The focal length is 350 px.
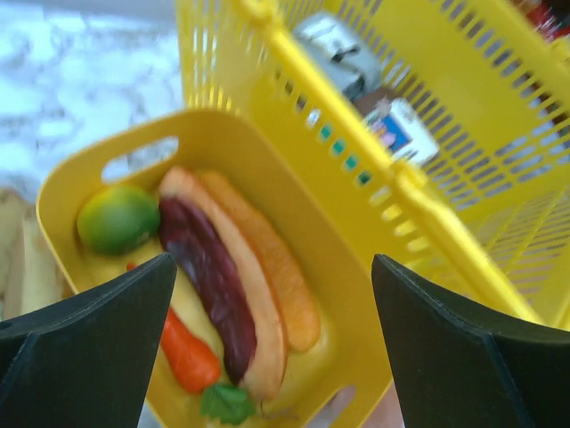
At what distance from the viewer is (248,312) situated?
349 millimetres

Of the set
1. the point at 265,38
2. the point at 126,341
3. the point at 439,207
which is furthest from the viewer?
the point at 265,38

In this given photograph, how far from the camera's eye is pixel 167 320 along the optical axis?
13.32 inches

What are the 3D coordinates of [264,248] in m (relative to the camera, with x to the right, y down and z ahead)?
(-0.025, 0.033, 0.383)

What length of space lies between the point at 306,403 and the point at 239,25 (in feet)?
1.137

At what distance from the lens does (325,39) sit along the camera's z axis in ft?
1.477

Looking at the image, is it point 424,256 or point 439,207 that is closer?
point 439,207

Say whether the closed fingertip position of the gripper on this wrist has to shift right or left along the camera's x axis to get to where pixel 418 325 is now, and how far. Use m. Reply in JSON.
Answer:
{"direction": "right", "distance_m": 0.044}

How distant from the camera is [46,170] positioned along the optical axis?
380mm

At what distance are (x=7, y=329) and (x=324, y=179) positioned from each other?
25.7cm

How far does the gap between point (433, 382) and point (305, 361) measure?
32.3 cm

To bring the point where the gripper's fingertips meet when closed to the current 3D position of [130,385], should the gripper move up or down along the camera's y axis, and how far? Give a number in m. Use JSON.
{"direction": "down", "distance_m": 0.034}

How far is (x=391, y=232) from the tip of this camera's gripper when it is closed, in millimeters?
153

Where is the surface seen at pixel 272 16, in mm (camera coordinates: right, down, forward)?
(-10, -139, 238)

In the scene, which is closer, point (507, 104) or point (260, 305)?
point (260, 305)

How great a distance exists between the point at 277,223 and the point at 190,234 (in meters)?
0.096

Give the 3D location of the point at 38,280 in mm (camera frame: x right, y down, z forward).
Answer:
(-192, 48, 266)

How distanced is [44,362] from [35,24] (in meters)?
0.542

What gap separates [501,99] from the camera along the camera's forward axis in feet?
1.398

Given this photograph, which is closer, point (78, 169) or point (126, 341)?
point (126, 341)

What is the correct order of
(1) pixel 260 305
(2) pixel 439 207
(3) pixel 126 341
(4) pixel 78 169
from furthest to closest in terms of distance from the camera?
(1) pixel 260 305, (4) pixel 78 169, (2) pixel 439 207, (3) pixel 126 341

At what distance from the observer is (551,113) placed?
39.9 centimetres

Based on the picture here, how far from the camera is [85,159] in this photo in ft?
0.946

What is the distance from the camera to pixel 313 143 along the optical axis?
28.8 cm

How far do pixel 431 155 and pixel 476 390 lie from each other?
41.1 centimetres

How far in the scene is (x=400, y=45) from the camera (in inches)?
18.93

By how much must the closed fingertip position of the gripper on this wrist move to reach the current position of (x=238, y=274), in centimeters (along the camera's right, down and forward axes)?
(-4.3, 3.8, 20.4)
